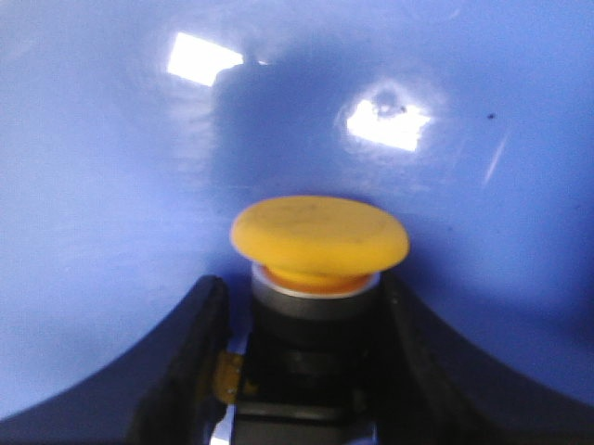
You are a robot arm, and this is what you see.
Q: does the camera sit more than 16 centimetres from the spot at pixel <53, 58>
(yes/no)
A: No.
Q: Tell me how far it is between the spot at pixel <34, 317> and the spot at pixel <68, 317>.
A: 1.0 centimetres.
Q: Measure how far the spot at pixel <201, 161> and the spot at pixel <53, 58> are from each other.
A: 4.4 centimetres.
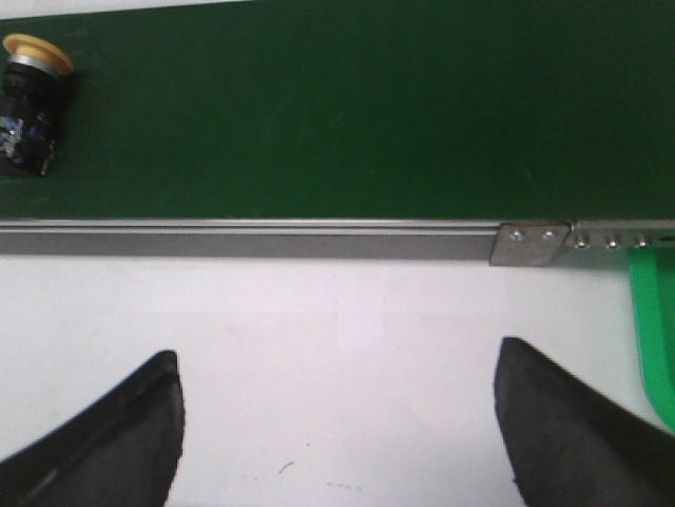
Q: does the camera sit more than 10 centimetres from the spot at pixel <131, 121>
(yes/no)
A: Yes.
Q: Tell me how far it is between the spot at pixel <470, 308> and the spot at pixel <265, 40>.
A: 21.2 centimetres.
Q: Measure how far the spot at pixel <26, 458> and the spot at pixel <131, 121> are from each other.
A: 28.6 centimetres.
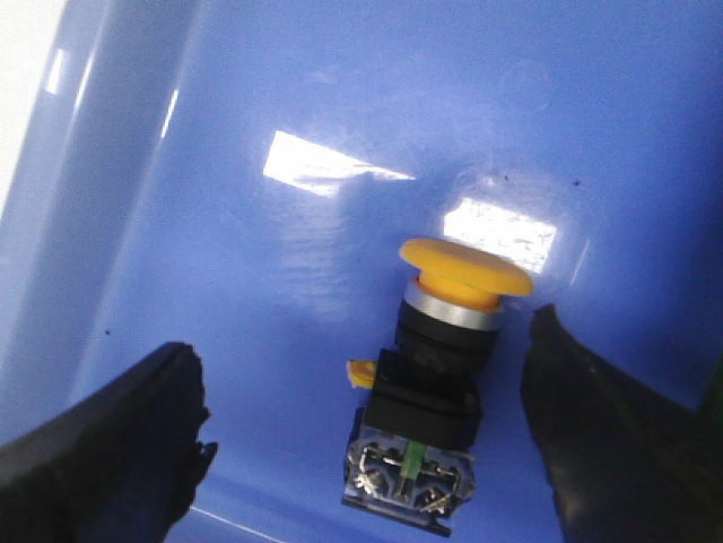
Q: does the camera sit more than 28 centimetres from the spot at pixel <591, 45>
(yes/no)
A: No.
Q: Tell me how far it is between the spot at pixel <101, 33> and the spot at pixel <172, 231>.
A: 6.3 centimetres.
Q: Measure how far the spot at pixel <192, 450> and the spot at pixel <591, 45> are from each other.
A: 16.1 centimetres.
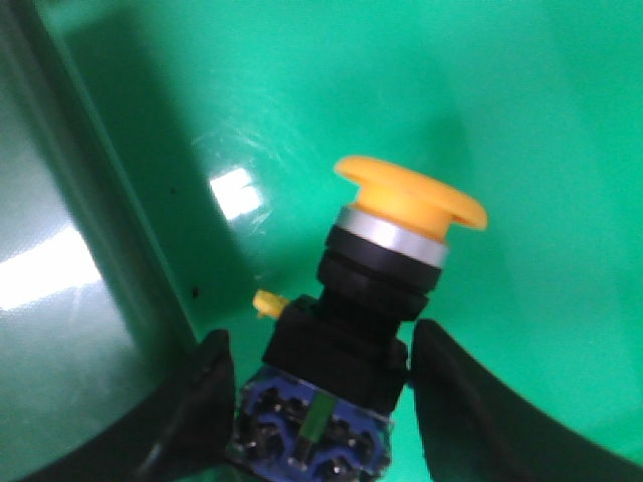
Q: does the camera sit more than 20 centimetres from the spot at pixel <104, 423>
(yes/no)
A: No.
Q: Tell me how far it is between the spot at pixel <323, 329> and the spot at pixel <230, 278>.
A: 9.3 centimetres.
Q: Measure how far the spot at pixel <169, 18> and the spot at pixel <446, 457> are from each other.
A: 17.0 centimetres.
